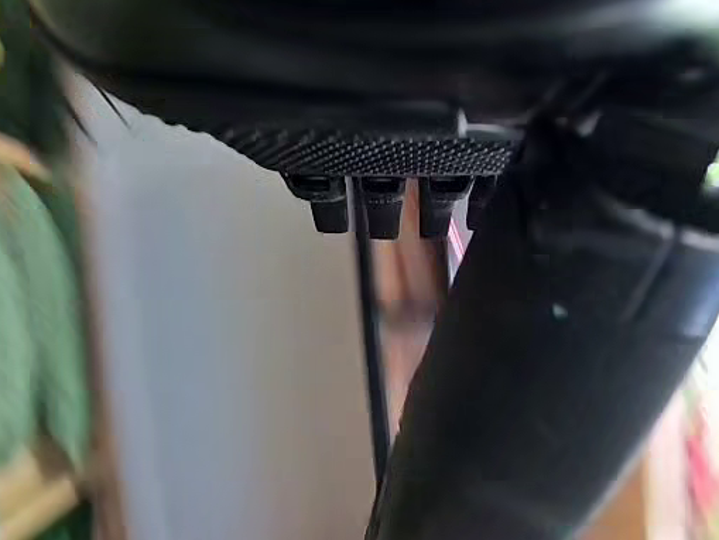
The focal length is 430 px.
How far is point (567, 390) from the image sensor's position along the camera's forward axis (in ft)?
0.186

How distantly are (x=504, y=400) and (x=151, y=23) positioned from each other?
0.207 feet

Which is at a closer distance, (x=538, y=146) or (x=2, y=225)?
(x=538, y=146)

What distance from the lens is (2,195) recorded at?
514mm

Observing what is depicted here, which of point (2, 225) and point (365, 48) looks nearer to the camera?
point (365, 48)

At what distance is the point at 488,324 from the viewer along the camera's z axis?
6.0cm

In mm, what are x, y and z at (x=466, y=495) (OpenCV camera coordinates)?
(19, 40, 72)

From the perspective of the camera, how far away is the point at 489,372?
0.202ft

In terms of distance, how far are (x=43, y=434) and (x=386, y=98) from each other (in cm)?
61.9

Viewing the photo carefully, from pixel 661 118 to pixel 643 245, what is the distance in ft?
0.046

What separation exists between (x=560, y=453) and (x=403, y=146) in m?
0.054

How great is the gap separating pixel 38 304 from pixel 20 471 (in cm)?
17.9

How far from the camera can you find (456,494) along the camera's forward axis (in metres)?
0.073

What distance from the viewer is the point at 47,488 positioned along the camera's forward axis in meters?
0.519

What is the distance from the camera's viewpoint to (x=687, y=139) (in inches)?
1.77

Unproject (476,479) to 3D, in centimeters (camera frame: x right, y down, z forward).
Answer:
(2.0, 3.6, 6.9)

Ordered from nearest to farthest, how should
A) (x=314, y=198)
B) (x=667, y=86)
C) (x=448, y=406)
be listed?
(x=667, y=86)
(x=448, y=406)
(x=314, y=198)

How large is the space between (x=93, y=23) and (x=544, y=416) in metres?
0.073

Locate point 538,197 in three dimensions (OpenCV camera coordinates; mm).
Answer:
(22, -9, 52)

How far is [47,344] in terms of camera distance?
1.714 ft

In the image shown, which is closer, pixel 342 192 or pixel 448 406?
pixel 448 406

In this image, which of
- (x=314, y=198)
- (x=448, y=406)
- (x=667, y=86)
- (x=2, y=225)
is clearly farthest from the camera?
(x=2, y=225)

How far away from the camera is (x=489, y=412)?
2.50 inches
